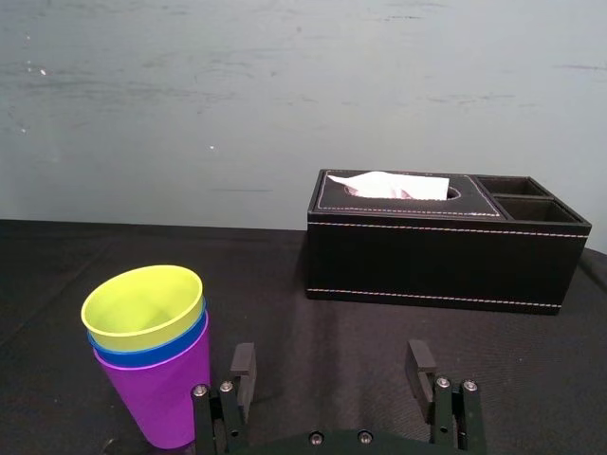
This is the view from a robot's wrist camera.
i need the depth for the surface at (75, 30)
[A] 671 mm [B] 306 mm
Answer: A
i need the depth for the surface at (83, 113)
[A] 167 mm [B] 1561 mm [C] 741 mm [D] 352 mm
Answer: C
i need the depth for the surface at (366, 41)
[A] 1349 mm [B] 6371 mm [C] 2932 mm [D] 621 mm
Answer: D
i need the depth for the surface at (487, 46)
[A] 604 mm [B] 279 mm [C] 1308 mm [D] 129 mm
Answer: A
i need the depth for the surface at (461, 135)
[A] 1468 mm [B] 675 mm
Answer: B
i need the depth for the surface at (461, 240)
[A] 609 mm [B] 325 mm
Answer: B
